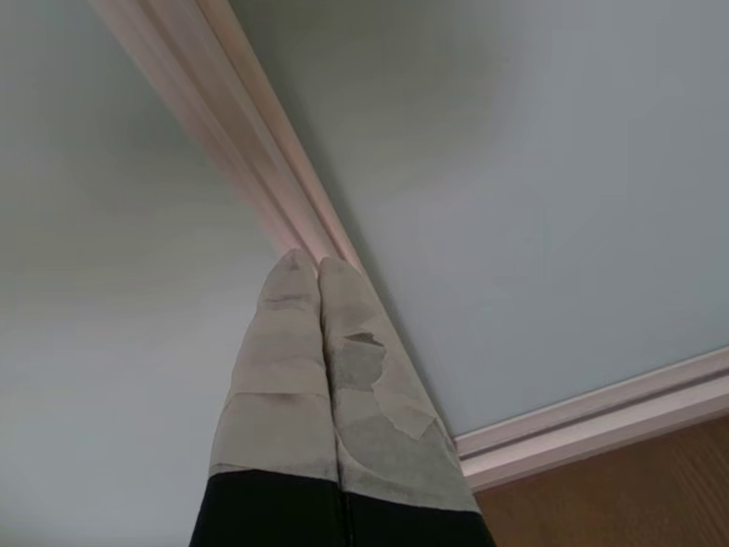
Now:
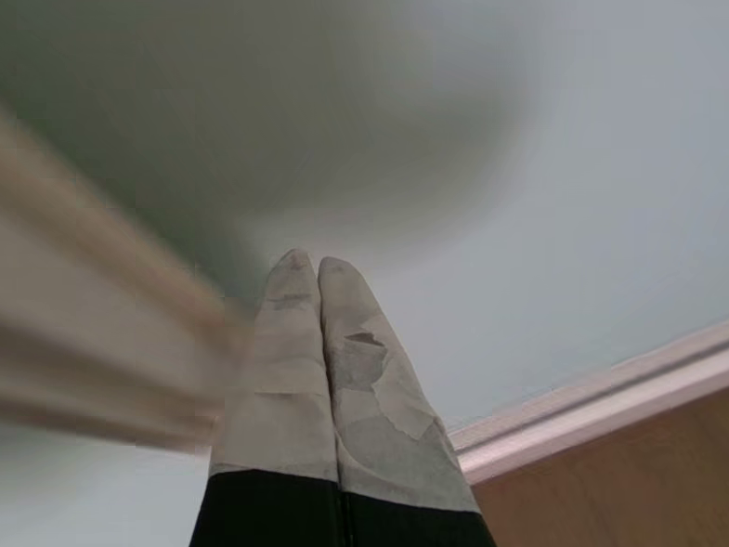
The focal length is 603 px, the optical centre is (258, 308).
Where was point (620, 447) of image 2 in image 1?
[570, 477]
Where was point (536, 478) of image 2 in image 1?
[493, 500]
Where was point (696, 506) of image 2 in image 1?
[634, 535]
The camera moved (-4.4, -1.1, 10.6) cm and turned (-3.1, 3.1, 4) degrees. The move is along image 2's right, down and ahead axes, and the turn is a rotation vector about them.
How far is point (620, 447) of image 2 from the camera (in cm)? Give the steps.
Same point in image 1: (570, 477)
Lens distortion: small
Without the rotation = (570, 477) rotated by (3.1, -3.1, -4) degrees = (536, 418)
Shift in x = 536 - 620 = -84 px
Pixels from centre = 536 - 258 = 278 px
Depth = (focal length · move right - pixels from centre · move ahead) / shift = (603 · (-4.4) - 278 · 10.6) / (-84) = (-2653.2 - 2946.8) / (-84) = -5600 / (-84) = 66.7 cm
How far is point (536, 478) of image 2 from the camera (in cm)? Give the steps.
Same point in image 1: (493, 500)
Lens distortion: small
Without the rotation = (493, 500) rotated by (3.1, -3.1, -4) degrees = (464, 446)
Shift in x = 464 - 536 = -72 px
Pixels from centre = 464 - 258 = 206 px
Depth = (focal length · move right - pixels from centre · move ahead) / shift = (603 · (-4.4) - 206 · 10.6) / (-72) = (-2653.2 - 2183.6) / (-72) = -4836.8 / (-72) = 67.2 cm
